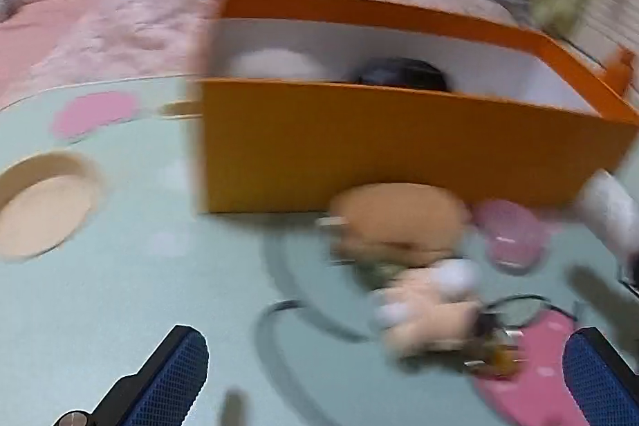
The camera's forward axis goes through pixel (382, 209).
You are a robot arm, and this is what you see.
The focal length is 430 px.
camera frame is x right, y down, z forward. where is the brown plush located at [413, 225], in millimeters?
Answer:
12, 5, 158
